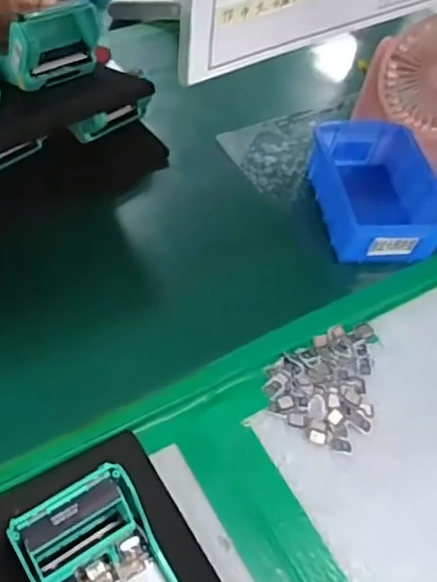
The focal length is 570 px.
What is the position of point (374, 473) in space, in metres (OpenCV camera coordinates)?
(0.112, 0.136, 0.451)

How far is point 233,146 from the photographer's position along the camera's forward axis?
0.631 m

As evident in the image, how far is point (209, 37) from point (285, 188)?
39.0 centimetres

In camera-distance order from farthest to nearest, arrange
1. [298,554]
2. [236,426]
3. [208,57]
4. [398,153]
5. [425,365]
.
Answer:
[398,153], [425,365], [236,426], [298,554], [208,57]

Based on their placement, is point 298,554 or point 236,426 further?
point 236,426

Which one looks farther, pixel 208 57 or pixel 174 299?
pixel 174 299

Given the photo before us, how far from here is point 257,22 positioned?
225 millimetres

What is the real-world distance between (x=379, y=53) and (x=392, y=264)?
228 millimetres

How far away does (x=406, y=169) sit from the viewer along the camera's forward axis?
0.592 meters

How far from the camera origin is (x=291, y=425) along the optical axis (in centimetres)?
45.8

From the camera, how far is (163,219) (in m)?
0.563

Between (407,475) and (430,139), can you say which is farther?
(430,139)

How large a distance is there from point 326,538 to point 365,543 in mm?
28

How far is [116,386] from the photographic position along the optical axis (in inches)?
19.42

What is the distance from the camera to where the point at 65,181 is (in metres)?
0.555

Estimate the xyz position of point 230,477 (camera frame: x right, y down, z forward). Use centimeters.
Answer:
(0.5, 13.9, 43.2)

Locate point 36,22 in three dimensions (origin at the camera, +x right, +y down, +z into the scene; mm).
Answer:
(-154, -226, 450)

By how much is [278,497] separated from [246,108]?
0.449m

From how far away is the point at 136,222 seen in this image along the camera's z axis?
0.562 m

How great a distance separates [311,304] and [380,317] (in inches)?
2.45

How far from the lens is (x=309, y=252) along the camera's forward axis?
1.824 feet

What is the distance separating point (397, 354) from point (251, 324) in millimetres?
125

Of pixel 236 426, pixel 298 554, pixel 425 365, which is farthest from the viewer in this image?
pixel 425 365
